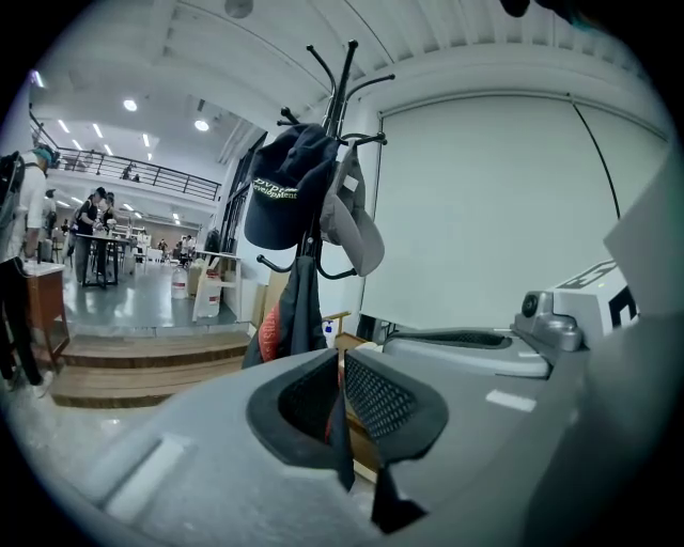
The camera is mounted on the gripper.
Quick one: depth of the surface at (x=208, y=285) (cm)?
Around 152.7 cm

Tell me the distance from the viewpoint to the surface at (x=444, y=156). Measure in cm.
Around 87.8 cm

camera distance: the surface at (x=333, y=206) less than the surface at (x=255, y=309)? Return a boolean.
True

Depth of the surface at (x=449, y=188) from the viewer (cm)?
Around 86.5 cm

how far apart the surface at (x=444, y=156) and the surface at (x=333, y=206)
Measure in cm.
Around 117.9 cm

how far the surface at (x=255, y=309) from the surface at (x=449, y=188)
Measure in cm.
Around 210.4 cm

